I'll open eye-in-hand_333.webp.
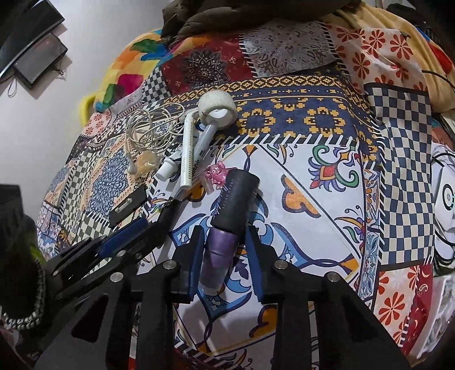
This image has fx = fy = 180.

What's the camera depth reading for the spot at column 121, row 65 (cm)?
47.4 cm
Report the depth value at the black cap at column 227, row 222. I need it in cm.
11.4 cm
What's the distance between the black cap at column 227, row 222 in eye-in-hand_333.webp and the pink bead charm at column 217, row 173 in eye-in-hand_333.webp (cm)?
5.9 cm
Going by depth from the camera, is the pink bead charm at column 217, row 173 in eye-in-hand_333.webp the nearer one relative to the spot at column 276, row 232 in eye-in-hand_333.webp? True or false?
False
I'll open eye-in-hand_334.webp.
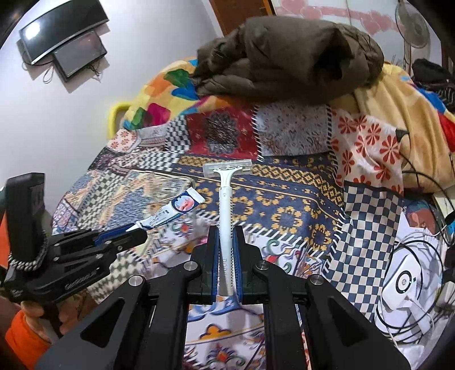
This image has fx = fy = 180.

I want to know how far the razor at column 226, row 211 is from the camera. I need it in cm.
12.2 cm
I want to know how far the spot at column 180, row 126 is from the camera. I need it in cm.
47.0 cm
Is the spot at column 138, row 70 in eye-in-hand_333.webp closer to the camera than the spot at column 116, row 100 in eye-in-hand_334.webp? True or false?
True
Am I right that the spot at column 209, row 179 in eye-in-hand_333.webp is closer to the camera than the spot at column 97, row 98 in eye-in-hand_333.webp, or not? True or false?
True
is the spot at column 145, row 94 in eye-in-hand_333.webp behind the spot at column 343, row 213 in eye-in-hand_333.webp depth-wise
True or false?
True
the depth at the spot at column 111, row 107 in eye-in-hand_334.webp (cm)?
109.4 cm
